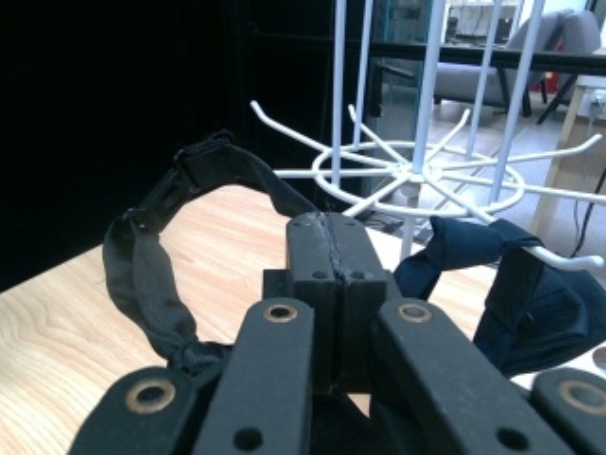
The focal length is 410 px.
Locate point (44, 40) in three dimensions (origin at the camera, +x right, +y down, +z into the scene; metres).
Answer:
(-0.588, -0.425, 0.909)

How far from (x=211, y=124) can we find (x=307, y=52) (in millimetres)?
407

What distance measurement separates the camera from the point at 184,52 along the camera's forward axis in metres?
1.245

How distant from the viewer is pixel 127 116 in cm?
114.8

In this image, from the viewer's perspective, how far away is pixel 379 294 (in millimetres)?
81

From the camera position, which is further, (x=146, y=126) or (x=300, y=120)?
(x=300, y=120)

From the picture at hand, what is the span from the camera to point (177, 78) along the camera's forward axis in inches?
49.18

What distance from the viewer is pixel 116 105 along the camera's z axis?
110.7 centimetres

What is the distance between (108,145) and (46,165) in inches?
7.06

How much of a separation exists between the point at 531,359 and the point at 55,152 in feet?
3.678

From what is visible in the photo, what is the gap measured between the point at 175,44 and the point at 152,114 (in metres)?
0.218

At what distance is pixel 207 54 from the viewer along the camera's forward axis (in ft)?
4.322

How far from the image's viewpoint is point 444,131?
2870 mm

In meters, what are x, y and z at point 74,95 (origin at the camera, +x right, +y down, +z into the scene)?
(-0.568, -0.328, 0.999)

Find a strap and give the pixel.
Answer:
(144, 256)

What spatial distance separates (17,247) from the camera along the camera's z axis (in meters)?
0.991

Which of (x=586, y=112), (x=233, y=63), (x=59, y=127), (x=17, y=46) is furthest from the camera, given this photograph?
(x=233, y=63)

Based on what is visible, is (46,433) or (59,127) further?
(59,127)
